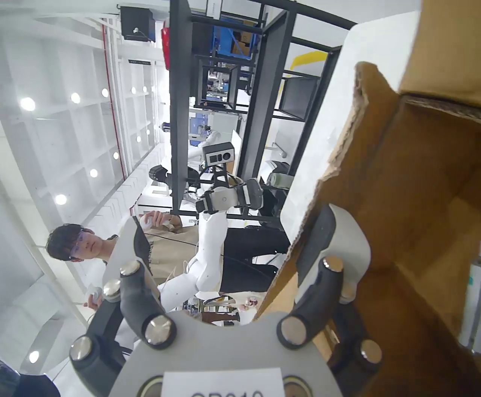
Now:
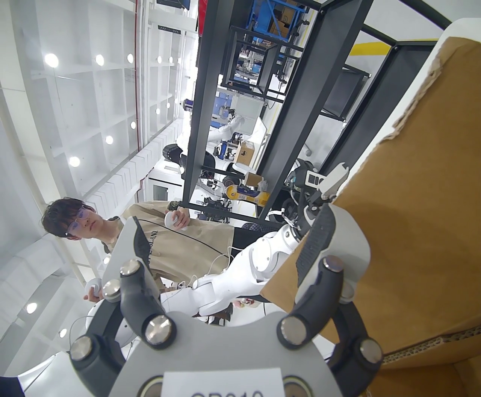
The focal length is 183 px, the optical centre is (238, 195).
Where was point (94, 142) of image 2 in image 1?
[78, 178]
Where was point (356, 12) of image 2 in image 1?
[283, 35]
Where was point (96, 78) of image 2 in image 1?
[74, 115]
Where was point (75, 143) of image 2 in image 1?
[59, 181]
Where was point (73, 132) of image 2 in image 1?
[56, 170]
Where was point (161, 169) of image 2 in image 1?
[149, 194]
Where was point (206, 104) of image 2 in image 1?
[181, 123]
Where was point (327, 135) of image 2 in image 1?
[295, 137]
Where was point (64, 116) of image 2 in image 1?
[46, 156]
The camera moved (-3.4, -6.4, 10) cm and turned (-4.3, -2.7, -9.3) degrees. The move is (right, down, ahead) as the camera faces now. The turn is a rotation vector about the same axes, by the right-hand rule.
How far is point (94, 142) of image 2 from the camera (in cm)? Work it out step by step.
In image 1: (78, 178)
Lens distortion: too large to triangulate
Estimated depth ~ 387.8 cm
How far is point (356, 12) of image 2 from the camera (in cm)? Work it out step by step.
In image 1: (283, 35)
Lens distortion: too large to triangulate
Estimated depth ~ 38.4 cm
